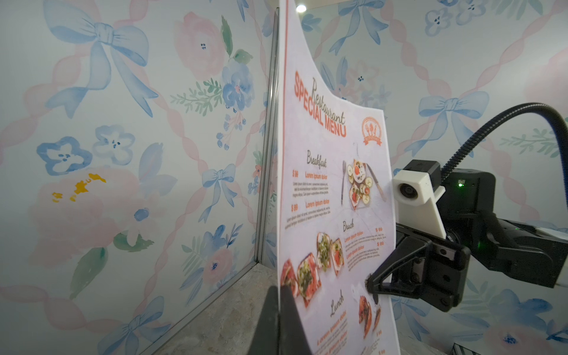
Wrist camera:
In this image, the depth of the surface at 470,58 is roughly 501 millimetres.
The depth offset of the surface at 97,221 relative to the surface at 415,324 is -290 millimetres.
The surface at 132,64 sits 382 millimetres from the camera.
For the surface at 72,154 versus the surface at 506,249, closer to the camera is the surface at 506,249.
